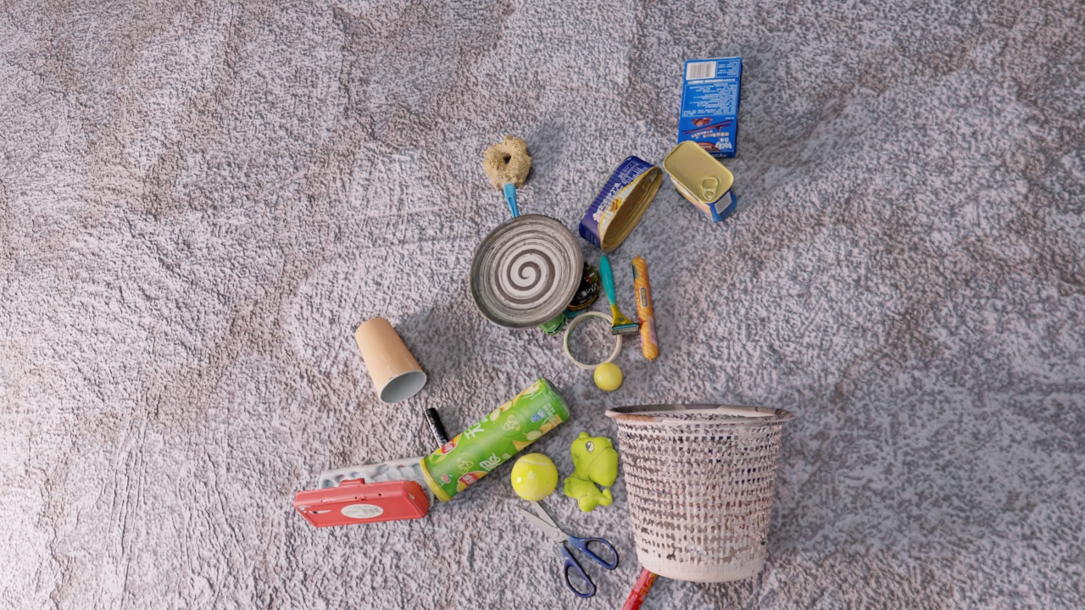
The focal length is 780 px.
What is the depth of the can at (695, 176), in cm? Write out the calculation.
Edges: (669, 152), (735, 208)
Real span across the line of sight ≈ 12.3 cm
Span in pixels = √((735 − 669)² + (208 − 152)²) = 87 px
Distance from the camera = focal length × real span / span in pixels = 780 × 12.3 / 87 = 110.3 cm
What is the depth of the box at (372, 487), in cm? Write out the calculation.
Edges: (293, 507), (434, 494)
Real span across the line of sight ≈ 21.2 cm
Span in pixels = √((434 − 293)² + (507 − 494)²) = 142 px
Distance from the camera = focal length × real span / span in pixels = 780 × 21.2 / 142 = 116.5 cm
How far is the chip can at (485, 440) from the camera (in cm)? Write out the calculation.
Edges: (427, 484), (561, 393)
Real span across the line of sight ≈ 22.9 cm
Span in pixels = √((561 − 427)² + (484 − 393)²) = 162 px
Distance from the camera = focal length × real span / span in pixels = 780 × 22.9 / 162 = 110.3 cm
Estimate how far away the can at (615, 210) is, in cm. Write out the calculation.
Edges: (649, 162), (593, 244)
Real span across the line of sight ≈ 14.6 cm
Span in pixels = √((649 − 593)² + (244 − 162)²) = 99 px
Distance from the camera = focal length × real span / span in pixels = 780 × 14.6 / 99 = 115.0 cm
